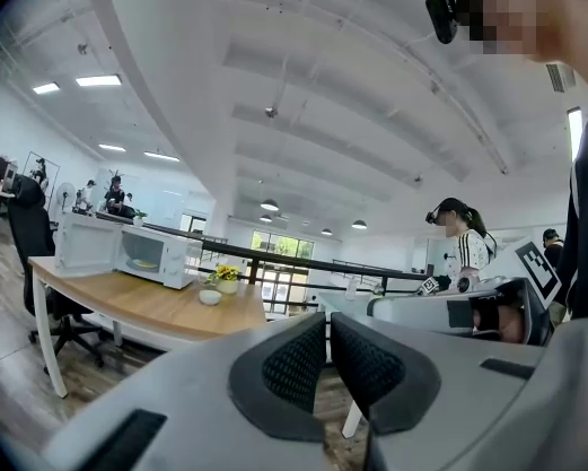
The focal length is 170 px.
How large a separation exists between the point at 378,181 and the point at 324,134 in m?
2.148

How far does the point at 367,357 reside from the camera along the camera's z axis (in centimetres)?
6.7

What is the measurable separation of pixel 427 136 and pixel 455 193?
6.635ft

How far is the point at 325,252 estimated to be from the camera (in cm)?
612.0

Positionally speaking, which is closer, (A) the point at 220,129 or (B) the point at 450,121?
(B) the point at 450,121

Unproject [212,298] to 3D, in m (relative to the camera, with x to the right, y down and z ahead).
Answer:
(-0.365, 0.278, 0.720)

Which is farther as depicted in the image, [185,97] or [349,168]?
[349,168]

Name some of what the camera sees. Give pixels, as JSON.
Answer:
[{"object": "microwave", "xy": [141, 256]}]

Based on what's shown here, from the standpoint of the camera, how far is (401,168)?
12.249 feet

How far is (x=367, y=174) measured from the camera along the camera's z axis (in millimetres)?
4243

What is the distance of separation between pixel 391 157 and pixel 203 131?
3980mm

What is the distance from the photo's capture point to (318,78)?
2.009 meters

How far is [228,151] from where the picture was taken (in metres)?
4.145

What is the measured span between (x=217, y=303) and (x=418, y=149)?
3.883 metres

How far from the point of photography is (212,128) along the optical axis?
9.171 ft

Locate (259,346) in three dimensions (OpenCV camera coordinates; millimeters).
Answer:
(-17, 49, 69)

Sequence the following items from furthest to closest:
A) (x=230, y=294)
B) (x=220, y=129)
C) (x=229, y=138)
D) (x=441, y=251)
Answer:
(x=441, y=251) > (x=229, y=138) > (x=220, y=129) > (x=230, y=294)

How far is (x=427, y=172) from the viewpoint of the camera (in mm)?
3443
